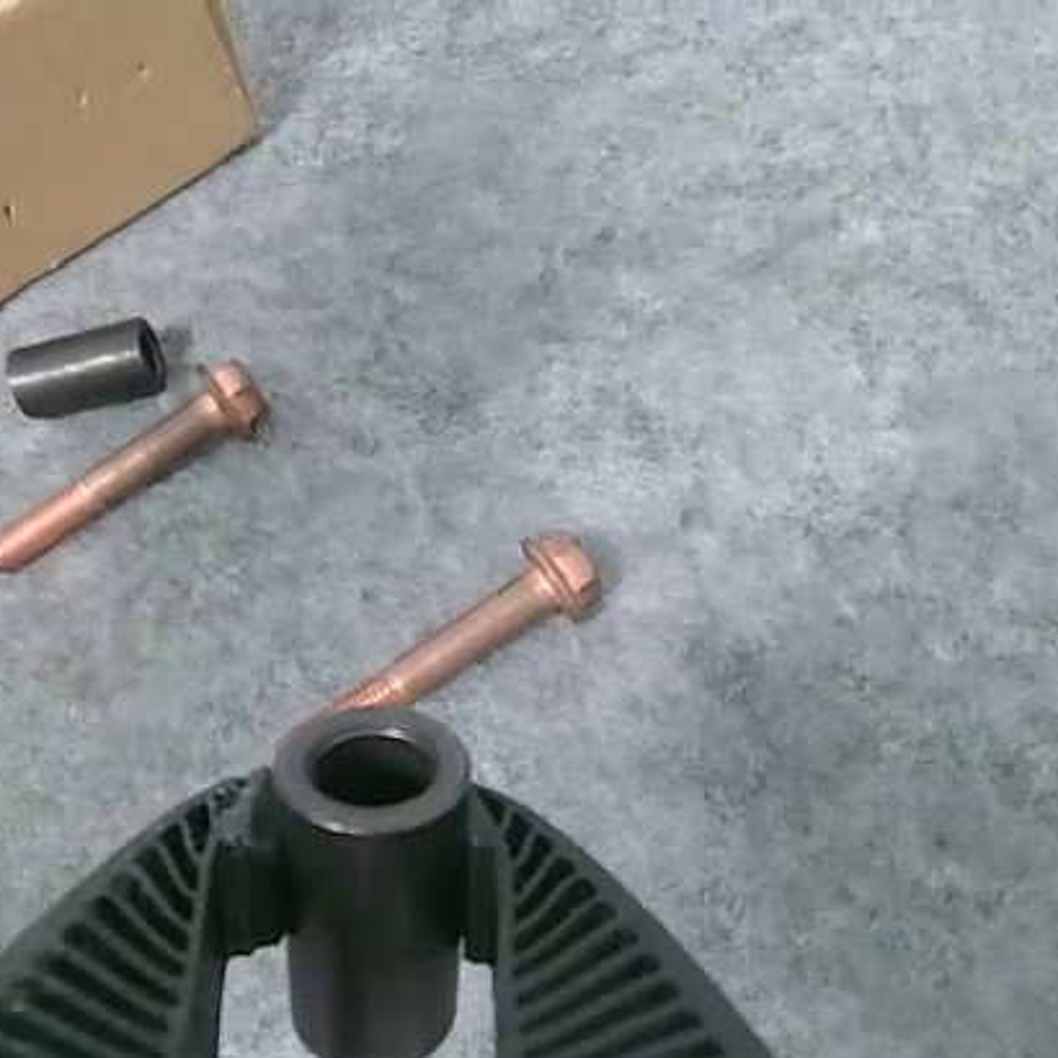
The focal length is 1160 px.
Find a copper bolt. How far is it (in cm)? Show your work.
Pixel: (228, 406)
Opposite edges: (13, 522), (256, 385)
Size in the image = √((256 - 13)² + (522 - 385)²) = 279 px
True size ≈ 6.6 cm
Depth = focal length · true size / size in the image = 1160 · 6.6 / 279 = 27.4 cm
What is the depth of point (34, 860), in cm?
24.9
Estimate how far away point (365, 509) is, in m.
0.267
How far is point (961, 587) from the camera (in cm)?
23.5
